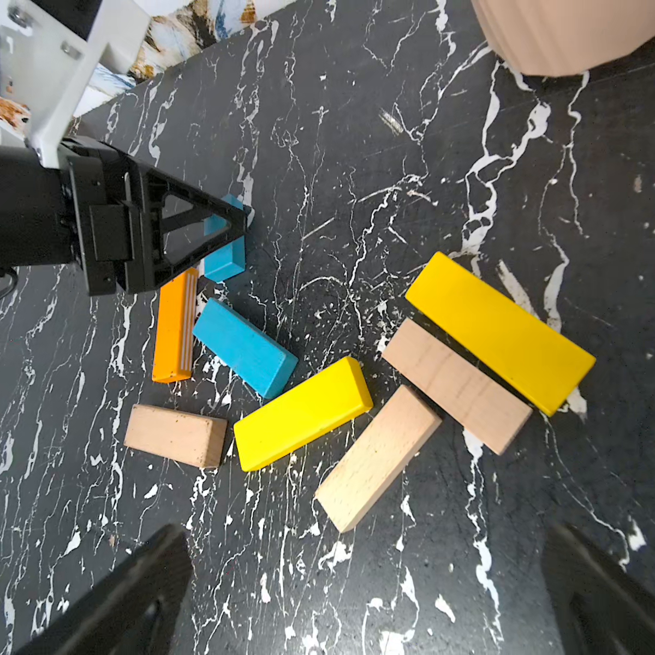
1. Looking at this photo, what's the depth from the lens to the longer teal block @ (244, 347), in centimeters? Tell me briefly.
25.0cm, roughly.
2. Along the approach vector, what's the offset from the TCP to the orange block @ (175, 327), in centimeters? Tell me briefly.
Approximately 19.6cm.
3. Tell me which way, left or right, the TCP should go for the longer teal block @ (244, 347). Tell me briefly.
Left, as far as I can tell.
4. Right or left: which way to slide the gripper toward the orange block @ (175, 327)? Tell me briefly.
Looks like left.
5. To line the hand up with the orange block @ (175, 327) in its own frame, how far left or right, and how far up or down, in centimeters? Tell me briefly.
It's 15.3cm left and 3.8cm down.
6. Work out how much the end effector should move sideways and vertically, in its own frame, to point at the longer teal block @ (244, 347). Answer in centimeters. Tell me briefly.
Move the gripper 8.6cm left and 3.3cm down.
